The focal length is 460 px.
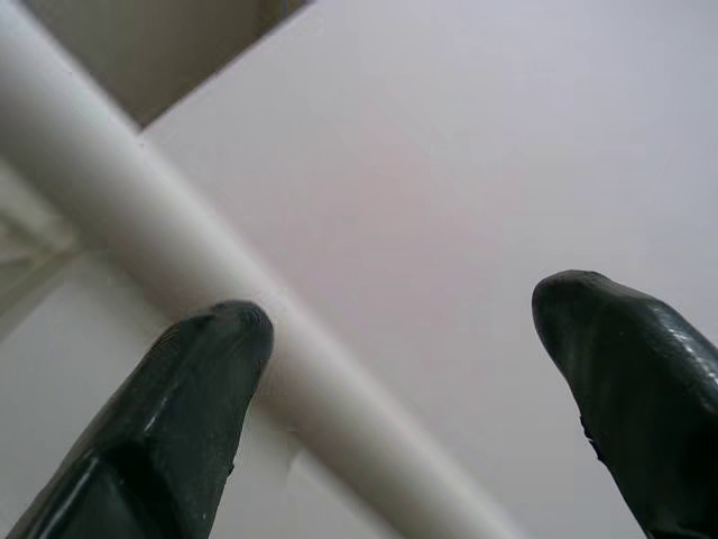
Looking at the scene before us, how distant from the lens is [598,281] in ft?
0.276

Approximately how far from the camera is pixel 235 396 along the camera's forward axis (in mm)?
81

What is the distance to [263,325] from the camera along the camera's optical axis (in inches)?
3.81

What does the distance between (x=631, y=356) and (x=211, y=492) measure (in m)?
0.070

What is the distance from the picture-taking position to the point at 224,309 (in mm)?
92

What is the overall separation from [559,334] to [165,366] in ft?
0.241

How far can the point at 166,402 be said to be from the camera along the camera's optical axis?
0.203ft

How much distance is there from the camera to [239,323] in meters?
0.085

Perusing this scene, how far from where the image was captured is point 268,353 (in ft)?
0.344

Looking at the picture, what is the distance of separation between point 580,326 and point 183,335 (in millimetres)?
69

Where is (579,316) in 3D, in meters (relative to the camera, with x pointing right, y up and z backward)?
(0.041, -0.010, -0.083)

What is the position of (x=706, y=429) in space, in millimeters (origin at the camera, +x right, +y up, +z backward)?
(47, -22, -60)

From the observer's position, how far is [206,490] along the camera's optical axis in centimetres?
7.0

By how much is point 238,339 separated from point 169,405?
0.071ft

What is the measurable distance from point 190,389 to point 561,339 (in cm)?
7.0

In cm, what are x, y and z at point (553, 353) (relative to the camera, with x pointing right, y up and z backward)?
(4.3, -2.0, -9.8)

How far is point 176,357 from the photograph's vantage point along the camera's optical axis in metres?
0.068
